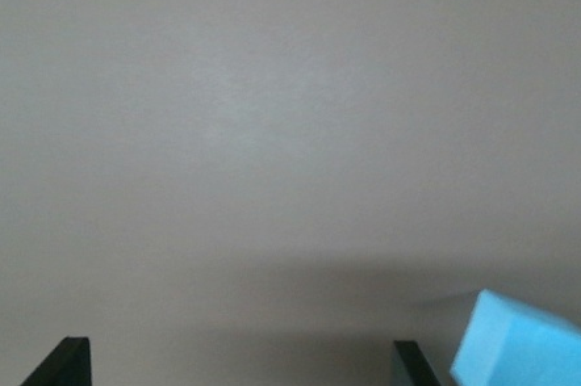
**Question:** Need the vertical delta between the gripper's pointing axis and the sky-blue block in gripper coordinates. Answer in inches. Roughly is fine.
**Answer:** down by 2

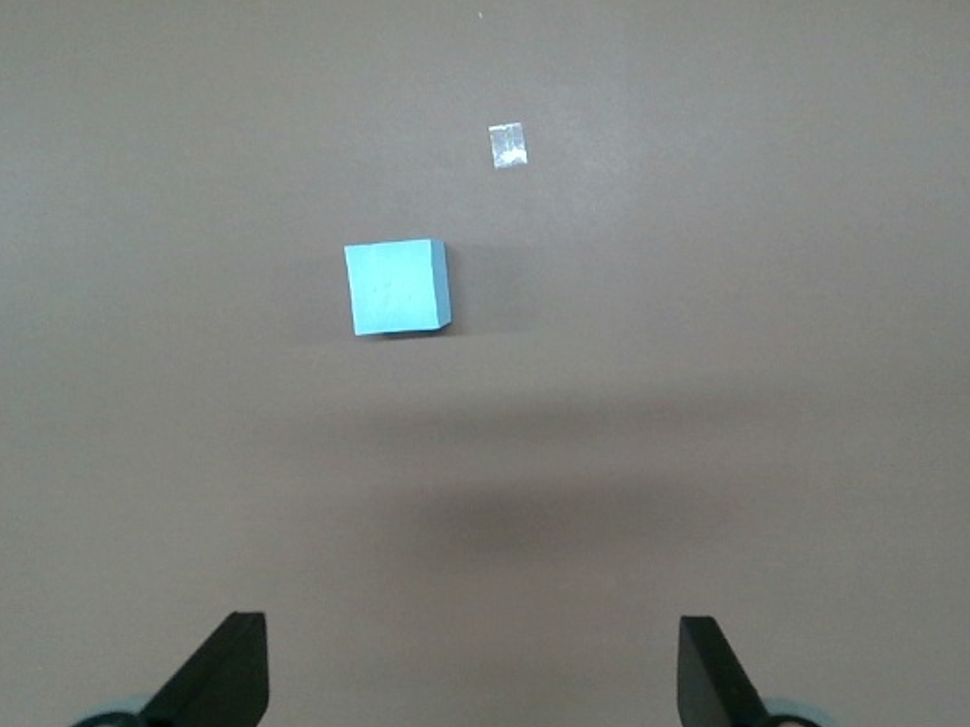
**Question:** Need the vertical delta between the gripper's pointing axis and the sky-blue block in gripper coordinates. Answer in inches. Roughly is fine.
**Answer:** up by 4

